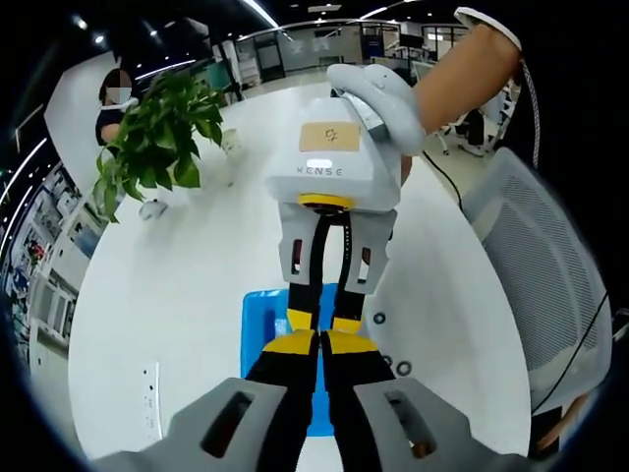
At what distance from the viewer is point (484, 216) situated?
30.5 centimetres

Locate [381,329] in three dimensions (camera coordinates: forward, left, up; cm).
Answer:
(23.3, -7.9, -11.7)

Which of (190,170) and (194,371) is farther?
(190,170)

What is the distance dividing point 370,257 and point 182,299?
1.086 feet

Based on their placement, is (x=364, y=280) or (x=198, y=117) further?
(x=198, y=117)

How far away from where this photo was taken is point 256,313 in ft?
0.785

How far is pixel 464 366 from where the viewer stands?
0.577 feet

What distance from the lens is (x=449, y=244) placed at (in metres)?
0.290

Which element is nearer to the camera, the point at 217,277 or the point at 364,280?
the point at 364,280

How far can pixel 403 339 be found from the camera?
220 millimetres

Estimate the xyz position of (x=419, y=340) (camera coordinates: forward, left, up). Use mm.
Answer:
(214, -126, -131)

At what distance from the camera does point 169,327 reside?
10.34 inches

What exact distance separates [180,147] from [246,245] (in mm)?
248

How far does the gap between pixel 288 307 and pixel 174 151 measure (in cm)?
38.7

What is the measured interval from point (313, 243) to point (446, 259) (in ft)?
0.785

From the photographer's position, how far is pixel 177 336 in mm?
252

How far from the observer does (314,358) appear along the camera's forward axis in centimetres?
8.3
